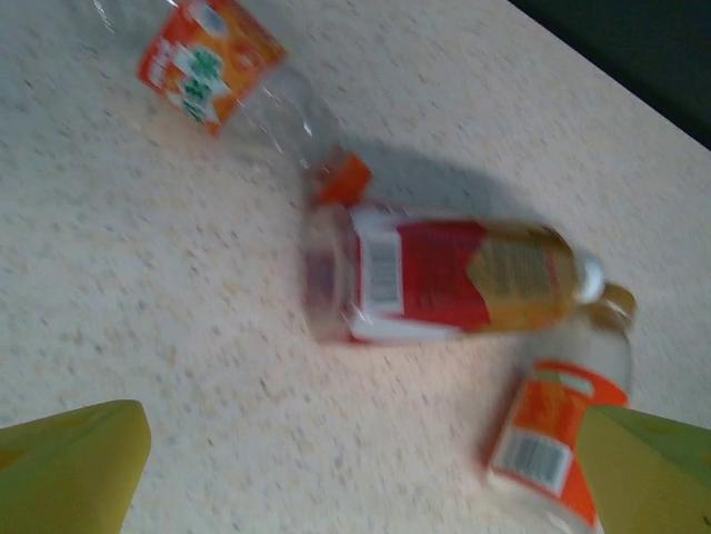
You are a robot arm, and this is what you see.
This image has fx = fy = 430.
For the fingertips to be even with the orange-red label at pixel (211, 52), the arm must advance 128 mm.
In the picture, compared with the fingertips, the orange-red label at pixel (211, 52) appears higher.
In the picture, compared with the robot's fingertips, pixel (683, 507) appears lower.
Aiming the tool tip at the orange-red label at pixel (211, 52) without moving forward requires 62 mm to the left and 71 mm up.
